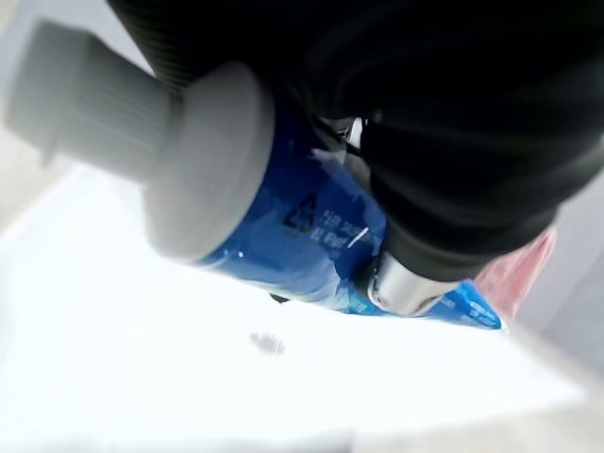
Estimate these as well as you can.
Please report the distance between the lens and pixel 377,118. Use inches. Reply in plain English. Maybe 2.5 in.
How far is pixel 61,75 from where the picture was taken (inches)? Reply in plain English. Close to 2.0 in.
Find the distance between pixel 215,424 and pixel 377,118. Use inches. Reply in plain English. Looks like 10.1 in.
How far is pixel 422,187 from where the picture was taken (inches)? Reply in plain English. Somewhere near 2.6 in.
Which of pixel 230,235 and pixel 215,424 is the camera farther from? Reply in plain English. That's pixel 215,424.
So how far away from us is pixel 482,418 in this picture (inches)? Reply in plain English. Close to 9.8 in.
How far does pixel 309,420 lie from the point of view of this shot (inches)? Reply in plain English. 9.6 in.
